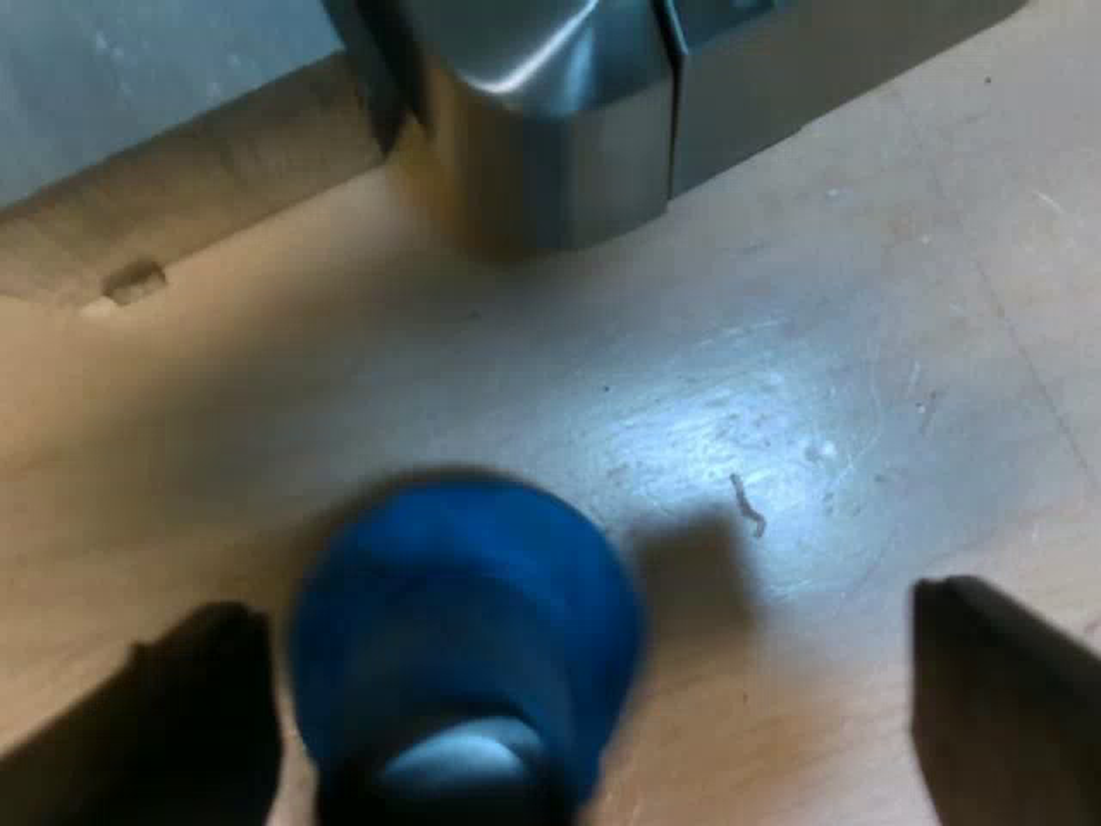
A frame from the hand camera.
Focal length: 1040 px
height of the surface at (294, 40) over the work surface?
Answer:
51 millimeters
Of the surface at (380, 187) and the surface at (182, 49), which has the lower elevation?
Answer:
The surface at (380, 187)
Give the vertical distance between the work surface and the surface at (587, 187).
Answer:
33 millimeters
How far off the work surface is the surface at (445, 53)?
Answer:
50 millimeters
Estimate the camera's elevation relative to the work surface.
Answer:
161 millimeters
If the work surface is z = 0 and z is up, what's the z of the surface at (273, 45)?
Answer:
51 millimeters
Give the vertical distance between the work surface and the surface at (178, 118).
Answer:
50 millimeters
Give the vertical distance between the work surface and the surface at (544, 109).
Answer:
49 millimeters
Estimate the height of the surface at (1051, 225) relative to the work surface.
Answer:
0 millimeters
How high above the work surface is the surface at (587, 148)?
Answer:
42 millimeters
